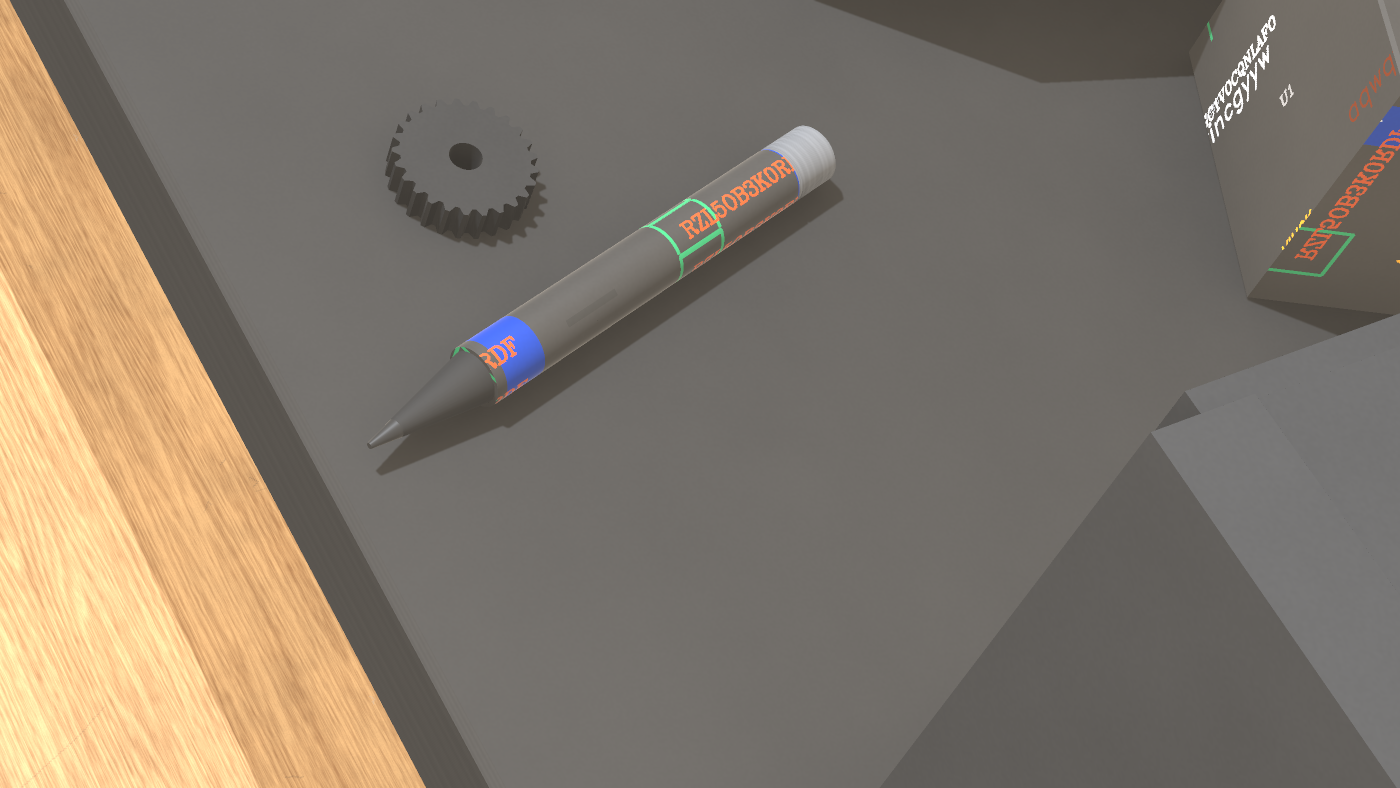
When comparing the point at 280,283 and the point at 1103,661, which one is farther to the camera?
the point at 280,283

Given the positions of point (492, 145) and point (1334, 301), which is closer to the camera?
point (492, 145)

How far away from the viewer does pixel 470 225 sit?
1.716ft

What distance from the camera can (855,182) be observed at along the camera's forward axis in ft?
1.85

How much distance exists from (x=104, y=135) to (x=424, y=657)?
14.0 centimetres

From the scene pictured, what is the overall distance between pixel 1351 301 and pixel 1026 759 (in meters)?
0.28

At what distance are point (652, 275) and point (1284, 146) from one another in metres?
0.15

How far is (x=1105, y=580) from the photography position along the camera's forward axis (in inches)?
12.19

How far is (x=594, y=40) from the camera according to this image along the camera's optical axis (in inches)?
22.25

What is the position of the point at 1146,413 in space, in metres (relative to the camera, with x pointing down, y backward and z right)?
(0.004, -0.549, 0.094)

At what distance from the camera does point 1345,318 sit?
22.93 inches

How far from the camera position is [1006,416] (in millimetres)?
538

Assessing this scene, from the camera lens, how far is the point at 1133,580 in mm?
305

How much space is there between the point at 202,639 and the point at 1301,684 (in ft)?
3.24

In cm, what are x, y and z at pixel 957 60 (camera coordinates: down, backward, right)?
(-7.6, -59.4, 5.9)

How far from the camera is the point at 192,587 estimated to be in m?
1.24

